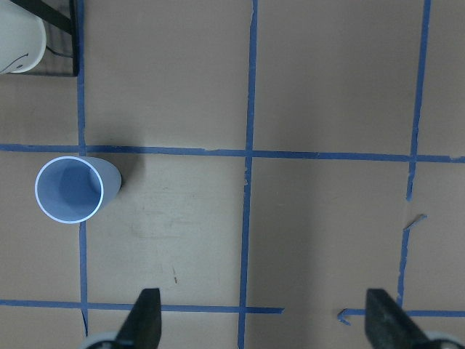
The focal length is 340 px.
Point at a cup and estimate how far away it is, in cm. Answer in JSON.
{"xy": [75, 185], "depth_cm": 46.4}
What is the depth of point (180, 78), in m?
0.474
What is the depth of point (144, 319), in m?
0.121
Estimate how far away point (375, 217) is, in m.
0.500
